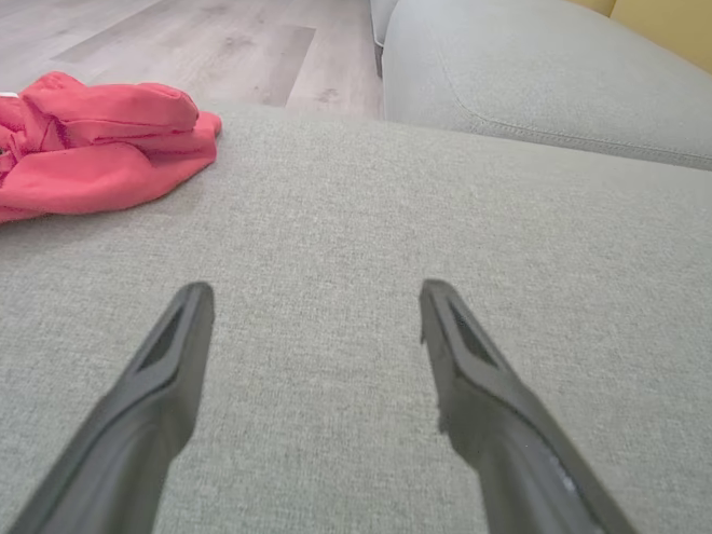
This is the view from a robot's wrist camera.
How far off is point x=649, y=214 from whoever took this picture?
0.37 m

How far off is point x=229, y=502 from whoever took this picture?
0.18 m

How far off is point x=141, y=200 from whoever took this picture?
0.28 m

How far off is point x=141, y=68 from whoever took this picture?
1.54 m

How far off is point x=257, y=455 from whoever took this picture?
0.19 m

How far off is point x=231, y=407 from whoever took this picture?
0.20 m

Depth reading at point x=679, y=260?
0.32 m

